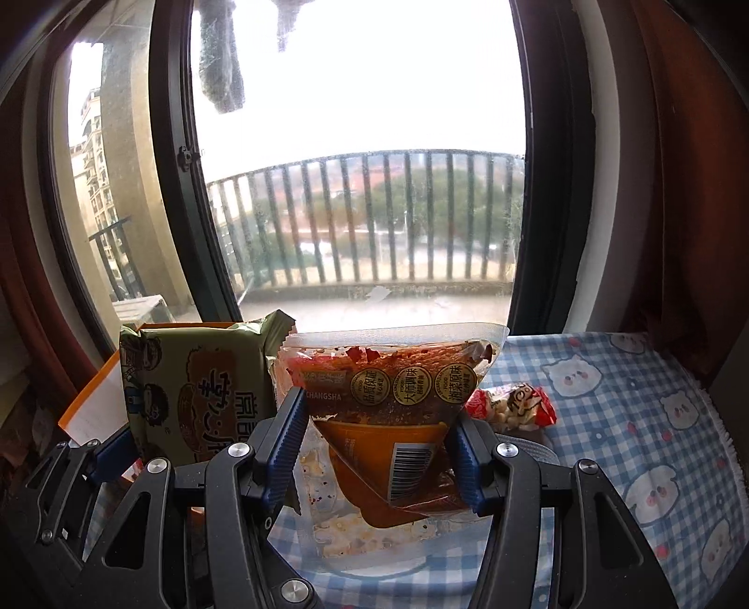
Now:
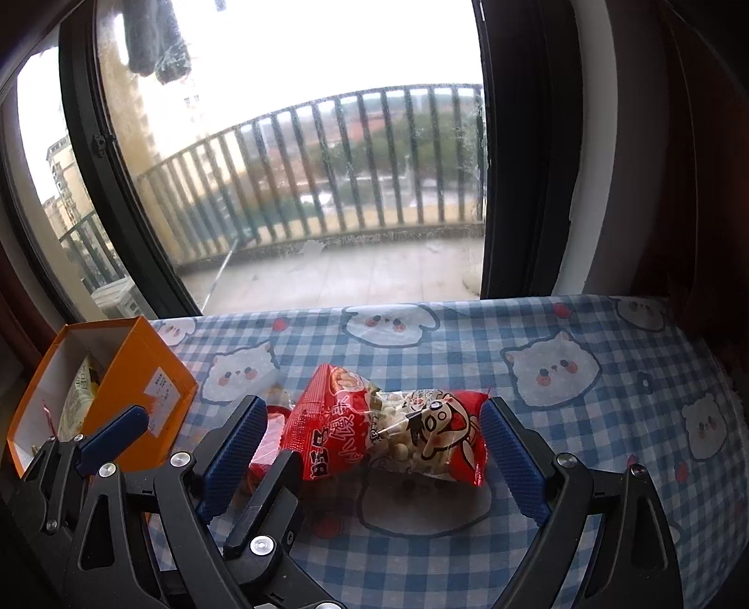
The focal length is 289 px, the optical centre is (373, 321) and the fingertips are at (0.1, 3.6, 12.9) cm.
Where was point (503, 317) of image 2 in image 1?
[537, 346]
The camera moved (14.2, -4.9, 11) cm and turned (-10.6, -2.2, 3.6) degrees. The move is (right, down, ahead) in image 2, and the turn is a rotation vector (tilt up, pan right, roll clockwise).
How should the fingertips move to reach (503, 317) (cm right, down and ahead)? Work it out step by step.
Match in image 1: (537, 346)
Lens distortion: too large to triangulate
Estimated depth ≈ 29.2 cm
Right of the camera ≈ 14.1 cm
Down from the camera ≈ -0.4 cm
Offset = (right, down, depth) - fingertips = (14.1, -0.4, 29.2) - (0.1, 3.6, 12.9) = (14.0, -4.0, 16.3) cm
Between the fingers? no
